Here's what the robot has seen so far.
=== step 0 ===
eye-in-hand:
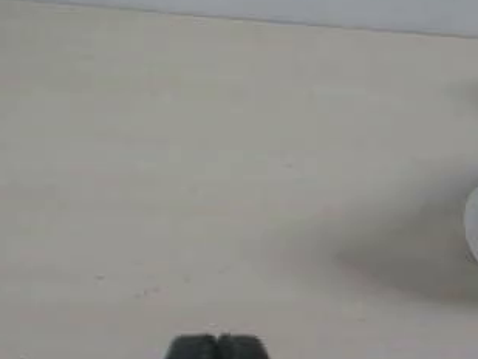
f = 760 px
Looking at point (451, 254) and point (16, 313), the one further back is point (451, 254).
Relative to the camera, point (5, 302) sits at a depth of 36.5 centimeters.
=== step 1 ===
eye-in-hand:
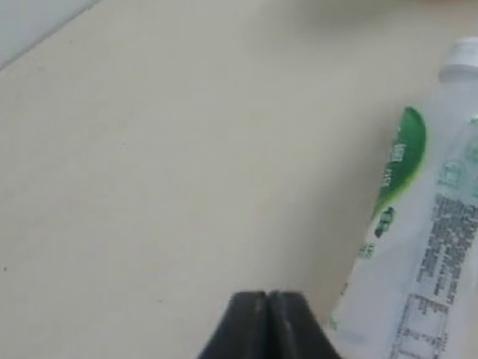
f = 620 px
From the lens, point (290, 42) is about 40.7 centimeters away.
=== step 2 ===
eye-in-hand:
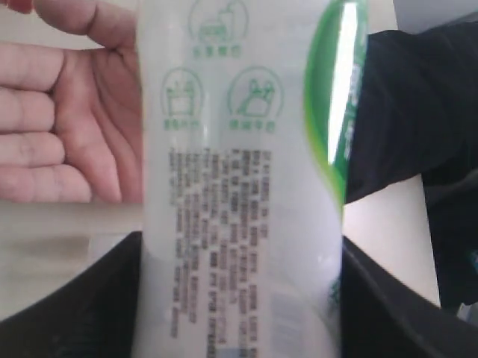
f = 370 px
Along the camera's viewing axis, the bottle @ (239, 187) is 7.9 centimeters out.
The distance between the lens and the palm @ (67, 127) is 17.6 centimeters.
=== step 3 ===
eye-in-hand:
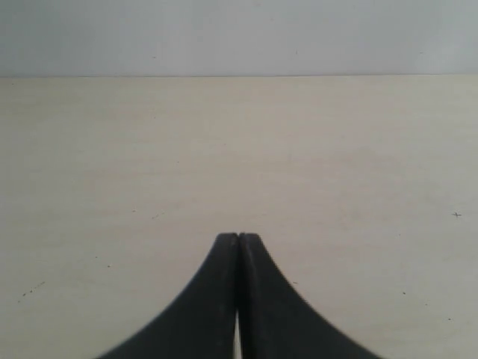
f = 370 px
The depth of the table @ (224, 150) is 47.9 centimeters.
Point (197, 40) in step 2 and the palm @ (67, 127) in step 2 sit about 11.9 centimeters from each other.
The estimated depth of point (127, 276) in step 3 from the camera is 31.5 centimeters.
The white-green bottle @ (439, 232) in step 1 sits 28.4 centimeters from the camera.
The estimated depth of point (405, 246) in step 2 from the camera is 51.5 centimeters.
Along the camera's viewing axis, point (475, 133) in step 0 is 54.5 centimeters out.
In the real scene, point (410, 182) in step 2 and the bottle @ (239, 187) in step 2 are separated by 53.3 centimeters, point to point.
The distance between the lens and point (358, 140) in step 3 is 51.2 centimeters.
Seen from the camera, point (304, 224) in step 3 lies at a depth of 37.6 centimeters.
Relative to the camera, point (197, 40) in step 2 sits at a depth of 8.2 centimeters.
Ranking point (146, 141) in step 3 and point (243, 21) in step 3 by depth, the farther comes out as point (243, 21) in step 3.
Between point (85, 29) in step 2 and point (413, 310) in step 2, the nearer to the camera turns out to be point (413, 310) in step 2.
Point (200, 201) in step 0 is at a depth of 44.8 centimeters.
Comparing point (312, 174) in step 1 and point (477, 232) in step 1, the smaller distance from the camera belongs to point (477, 232) in step 1.
